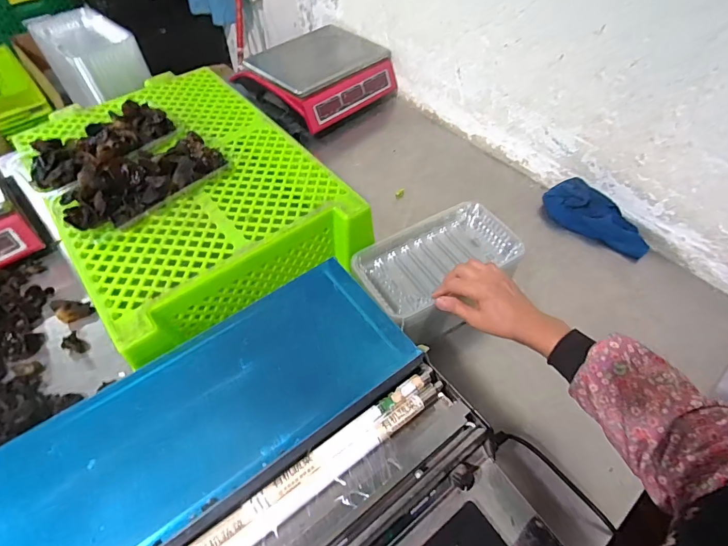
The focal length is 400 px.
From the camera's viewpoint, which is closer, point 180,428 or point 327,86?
point 180,428

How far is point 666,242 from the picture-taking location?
73.7 cm

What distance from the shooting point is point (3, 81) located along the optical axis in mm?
1783

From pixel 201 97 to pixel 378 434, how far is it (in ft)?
2.237

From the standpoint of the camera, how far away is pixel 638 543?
448 millimetres

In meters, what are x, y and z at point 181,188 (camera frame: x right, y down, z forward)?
(-0.263, -0.122, 0.579)

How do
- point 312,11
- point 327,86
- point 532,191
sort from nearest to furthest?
1. point 532,191
2. point 327,86
3. point 312,11

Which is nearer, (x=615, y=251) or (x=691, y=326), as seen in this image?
(x=691, y=326)

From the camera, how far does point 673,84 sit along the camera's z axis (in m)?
0.605

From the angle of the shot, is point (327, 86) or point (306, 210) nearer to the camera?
point (306, 210)

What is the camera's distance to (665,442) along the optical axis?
1.159 feet

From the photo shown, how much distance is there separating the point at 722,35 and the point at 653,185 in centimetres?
23.1

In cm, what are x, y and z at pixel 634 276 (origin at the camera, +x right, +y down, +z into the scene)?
(47.6, 0.7, 70.5)

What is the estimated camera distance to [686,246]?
71.6 cm

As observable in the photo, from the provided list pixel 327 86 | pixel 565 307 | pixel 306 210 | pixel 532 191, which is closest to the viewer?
pixel 306 210

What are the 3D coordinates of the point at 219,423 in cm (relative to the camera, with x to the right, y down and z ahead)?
(-14.6, 15.1, 39.9)

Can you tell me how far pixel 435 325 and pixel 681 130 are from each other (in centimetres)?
48.6

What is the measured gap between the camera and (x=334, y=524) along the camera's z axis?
0.339m

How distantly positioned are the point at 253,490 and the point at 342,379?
0.132m

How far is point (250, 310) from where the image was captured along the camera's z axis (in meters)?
0.474

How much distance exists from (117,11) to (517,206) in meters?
1.496

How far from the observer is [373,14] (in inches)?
38.62

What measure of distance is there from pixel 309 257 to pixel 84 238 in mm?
301
